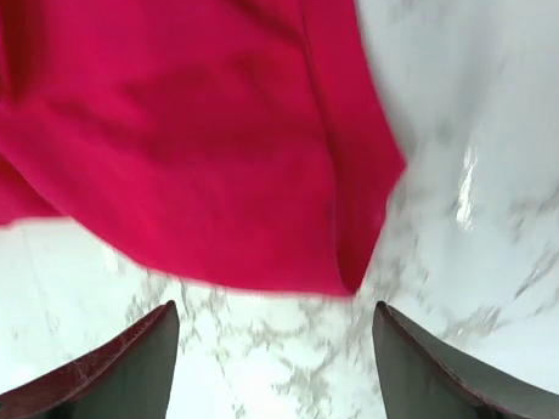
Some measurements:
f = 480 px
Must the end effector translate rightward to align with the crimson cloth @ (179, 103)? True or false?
False
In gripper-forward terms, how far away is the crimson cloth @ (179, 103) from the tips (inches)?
3.6
